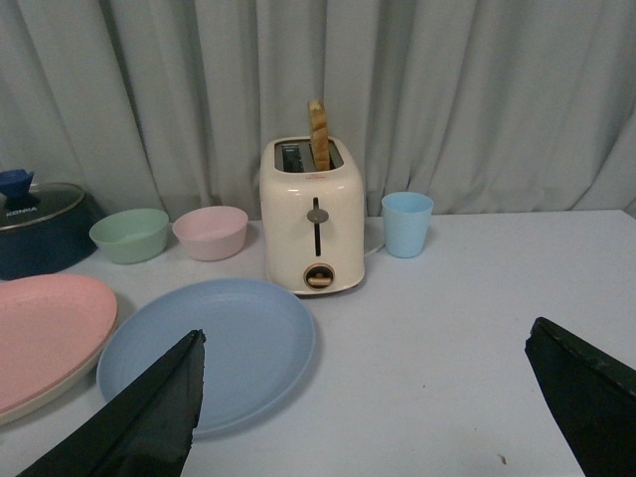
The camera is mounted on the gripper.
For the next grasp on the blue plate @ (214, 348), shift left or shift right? Confirmed: left.
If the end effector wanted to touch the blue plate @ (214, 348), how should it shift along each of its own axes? You'd move 5.1 in left, 10.3 in down and 10.1 in forward.
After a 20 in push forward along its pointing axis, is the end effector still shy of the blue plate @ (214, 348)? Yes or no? No.
